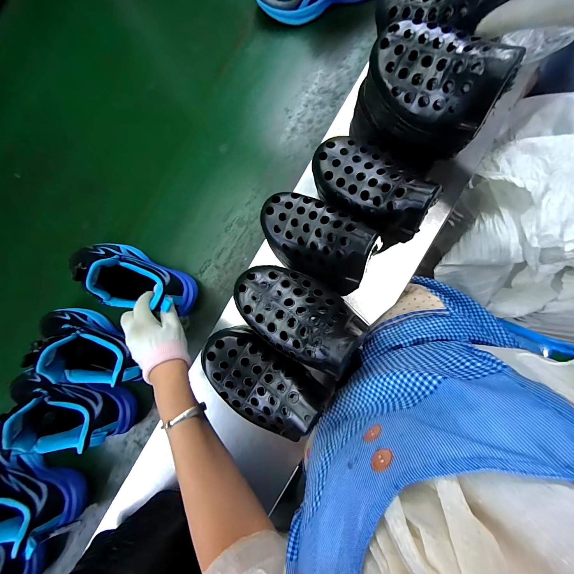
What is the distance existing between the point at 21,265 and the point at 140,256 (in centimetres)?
57.1

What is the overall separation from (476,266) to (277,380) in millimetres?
398

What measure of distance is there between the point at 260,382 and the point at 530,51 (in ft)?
1.969

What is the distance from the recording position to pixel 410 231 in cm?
31.2

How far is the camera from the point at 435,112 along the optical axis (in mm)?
278

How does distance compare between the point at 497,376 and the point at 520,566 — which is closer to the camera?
the point at 520,566

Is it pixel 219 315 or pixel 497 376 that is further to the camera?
pixel 219 315

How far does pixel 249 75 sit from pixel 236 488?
670 mm

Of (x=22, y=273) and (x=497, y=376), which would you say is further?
(x=22, y=273)

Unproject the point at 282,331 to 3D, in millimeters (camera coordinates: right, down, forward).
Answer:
(-5, 44, 263)

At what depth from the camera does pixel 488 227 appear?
0.467m

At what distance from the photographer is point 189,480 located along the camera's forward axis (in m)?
0.300

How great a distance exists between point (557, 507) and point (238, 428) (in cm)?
41.6

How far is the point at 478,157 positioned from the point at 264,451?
58.1 cm

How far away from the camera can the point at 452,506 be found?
133 mm

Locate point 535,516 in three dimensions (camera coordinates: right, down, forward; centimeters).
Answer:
(11.2, 10.3, 12.0)

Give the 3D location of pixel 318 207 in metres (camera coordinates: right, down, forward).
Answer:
(0.039, -0.096, 0.325)

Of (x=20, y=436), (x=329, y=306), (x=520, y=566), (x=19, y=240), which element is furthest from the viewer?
(x=19, y=240)

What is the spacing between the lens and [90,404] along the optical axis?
432 millimetres

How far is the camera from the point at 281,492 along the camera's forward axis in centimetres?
43.9

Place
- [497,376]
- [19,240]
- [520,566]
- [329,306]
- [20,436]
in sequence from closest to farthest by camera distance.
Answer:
[520,566] → [497,376] → [329,306] → [20,436] → [19,240]

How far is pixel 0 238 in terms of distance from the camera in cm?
69.8

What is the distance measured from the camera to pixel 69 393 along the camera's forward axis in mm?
439
